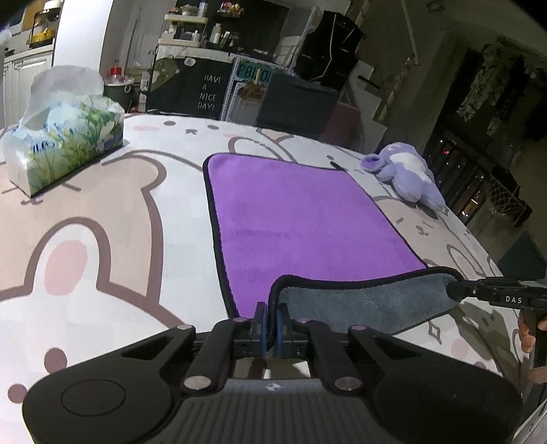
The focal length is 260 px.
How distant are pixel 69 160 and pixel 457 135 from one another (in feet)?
10.677

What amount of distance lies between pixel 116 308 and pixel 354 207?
0.351 meters

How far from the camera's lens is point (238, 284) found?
212 millimetres

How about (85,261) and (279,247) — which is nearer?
(85,261)

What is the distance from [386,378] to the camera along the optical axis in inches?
2.27

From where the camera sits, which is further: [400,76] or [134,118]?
[400,76]

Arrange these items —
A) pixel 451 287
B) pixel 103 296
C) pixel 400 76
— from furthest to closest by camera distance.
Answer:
pixel 400 76 → pixel 451 287 → pixel 103 296

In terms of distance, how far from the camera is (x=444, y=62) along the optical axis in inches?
72.63

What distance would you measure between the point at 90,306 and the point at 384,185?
0.583 metres

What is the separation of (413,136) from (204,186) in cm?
315.9

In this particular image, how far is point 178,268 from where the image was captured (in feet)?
0.692

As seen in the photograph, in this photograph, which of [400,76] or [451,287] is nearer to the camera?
[451,287]

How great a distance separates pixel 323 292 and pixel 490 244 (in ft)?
7.792

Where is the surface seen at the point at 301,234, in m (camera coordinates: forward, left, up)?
(0.291, -0.033, 0.017)

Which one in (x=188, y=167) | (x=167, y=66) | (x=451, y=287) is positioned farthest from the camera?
(x=167, y=66)

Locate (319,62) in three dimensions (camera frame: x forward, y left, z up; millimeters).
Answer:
(1558, -360, 1438)

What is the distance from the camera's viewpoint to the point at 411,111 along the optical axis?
2.450 metres

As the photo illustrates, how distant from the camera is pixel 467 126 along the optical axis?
1965mm

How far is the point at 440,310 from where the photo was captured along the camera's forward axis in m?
0.265

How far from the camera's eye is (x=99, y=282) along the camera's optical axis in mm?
172

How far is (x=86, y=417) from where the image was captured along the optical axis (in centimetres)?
3.7

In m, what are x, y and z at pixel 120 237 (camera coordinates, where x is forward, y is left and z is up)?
(0.211, 0.144, 0.011)

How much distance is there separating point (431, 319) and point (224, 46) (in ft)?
6.760
